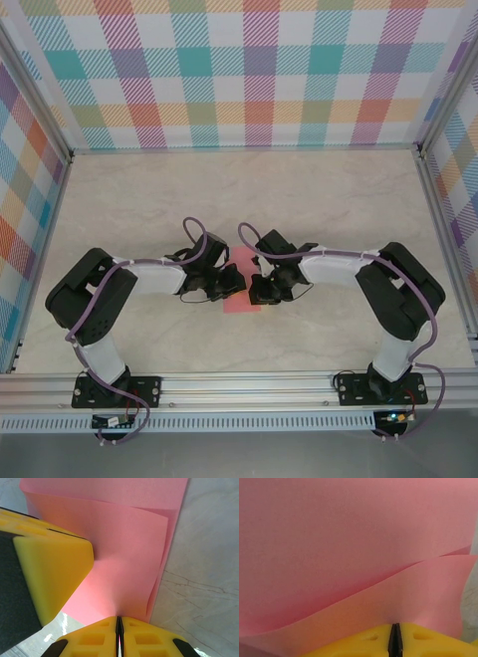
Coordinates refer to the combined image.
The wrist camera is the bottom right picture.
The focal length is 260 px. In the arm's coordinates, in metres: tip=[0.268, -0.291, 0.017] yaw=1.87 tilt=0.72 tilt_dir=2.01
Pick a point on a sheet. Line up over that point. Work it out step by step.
Sheet: at (331, 492)
Spot straight below the gripper: (391, 633)
Offset right in the picture ≈ -0.019 m
Offset up in the picture ≈ 0.054 m
Picture right, in the arm's axes = (cos(yaw), sin(yaw)) = (cos(1.87), sin(1.87)) = (-0.295, 0.956)
Picture up, in the arm's axes = (-sin(yaw), cos(yaw)) = (-0.956, -0.295)
Move = offset right * picture right + offset up * picture up = -0.019 * (-0.295, 0.956) + 0.054 * (-0.956, -0.295) = (-0.046, -0.034) m
Goal = tip + move = (0.268, -0.291) + (-0.046, -0.034) = (0.222, -0.325) m
Distance to move = sqrt((-0.046)^2 + (-0.034)^2) = 0.057 m
Lined up already (within 0.02 m)? 0.057 >= 0.02, so no
